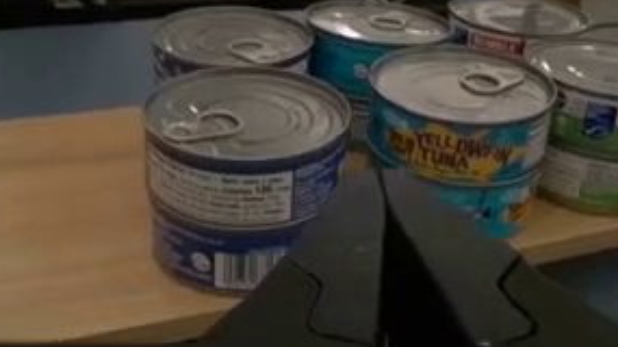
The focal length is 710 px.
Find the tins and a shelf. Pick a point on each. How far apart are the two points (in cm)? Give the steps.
Tins: pixel (421, 126), depth ≈ 29.6 cm
Shelf: pixel (20, 215), depth ≈ 32.0 cm
Difference in the image plane ≈ 18.3 cm
Depth difference = 32.0 - 29.6 = 2.4 cm
Distance = √(difference in the image plane² + depth difference²) = √(18.3² + 2.4²) = 18.5 cm
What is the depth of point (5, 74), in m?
0.57
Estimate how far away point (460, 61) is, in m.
0.34
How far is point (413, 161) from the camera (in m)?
0.30
